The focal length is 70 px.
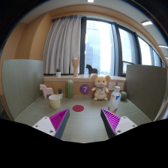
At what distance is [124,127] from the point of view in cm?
6.0

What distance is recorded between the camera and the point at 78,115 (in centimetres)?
40.1

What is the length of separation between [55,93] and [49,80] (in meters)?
0.169

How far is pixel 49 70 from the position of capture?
0.866 m

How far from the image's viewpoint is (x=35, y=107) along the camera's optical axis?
0.408m

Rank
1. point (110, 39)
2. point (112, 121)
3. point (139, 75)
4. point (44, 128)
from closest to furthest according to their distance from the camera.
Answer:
point (44, 128), point (112, 121), point (139, 75), point (110, 39)

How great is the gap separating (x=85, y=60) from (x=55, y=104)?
3.290 ft

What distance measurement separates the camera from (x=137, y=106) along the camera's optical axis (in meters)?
0.425

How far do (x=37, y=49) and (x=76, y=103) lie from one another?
977 mm

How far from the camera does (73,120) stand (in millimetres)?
355

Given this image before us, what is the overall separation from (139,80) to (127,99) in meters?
0.277

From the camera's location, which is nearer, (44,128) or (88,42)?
(44,128)

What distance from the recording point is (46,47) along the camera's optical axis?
2.877 ft

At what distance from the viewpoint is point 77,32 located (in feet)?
2.877

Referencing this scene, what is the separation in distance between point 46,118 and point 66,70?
91.0 centimetres

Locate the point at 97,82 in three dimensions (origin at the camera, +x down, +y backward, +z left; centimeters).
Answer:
(-1.6, -61.1, -12.2)

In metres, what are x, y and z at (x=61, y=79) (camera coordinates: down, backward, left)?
(-0.051, -0.686, 0.242)

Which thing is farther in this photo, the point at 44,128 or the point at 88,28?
the point at 88,28

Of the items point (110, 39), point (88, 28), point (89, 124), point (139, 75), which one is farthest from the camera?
point (110, 39)

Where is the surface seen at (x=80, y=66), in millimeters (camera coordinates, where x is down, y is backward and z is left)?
(-305, -1122, 62)

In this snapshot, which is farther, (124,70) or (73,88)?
(124,70)

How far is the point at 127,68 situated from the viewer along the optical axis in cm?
63.6

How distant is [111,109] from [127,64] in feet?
1.881
